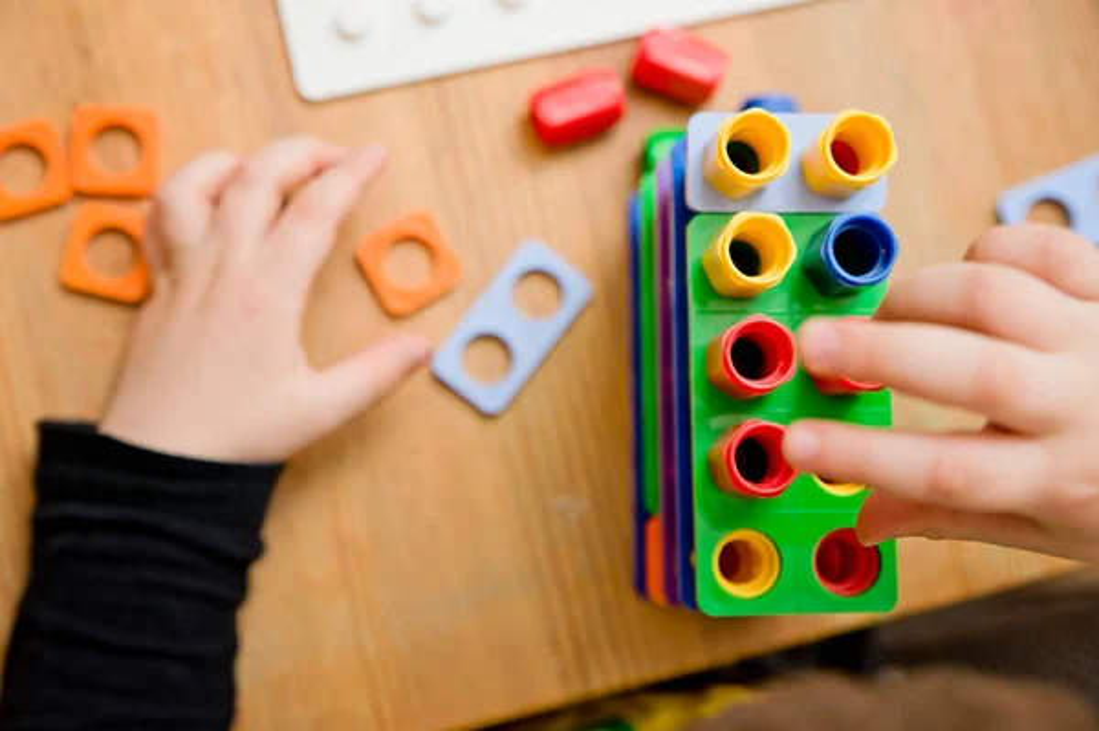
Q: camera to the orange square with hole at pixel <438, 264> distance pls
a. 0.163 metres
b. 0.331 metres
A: b
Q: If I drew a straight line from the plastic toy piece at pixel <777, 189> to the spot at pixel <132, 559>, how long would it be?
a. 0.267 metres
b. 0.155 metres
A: b
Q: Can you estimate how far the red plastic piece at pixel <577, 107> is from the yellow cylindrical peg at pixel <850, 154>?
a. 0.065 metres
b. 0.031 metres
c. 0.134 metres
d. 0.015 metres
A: a
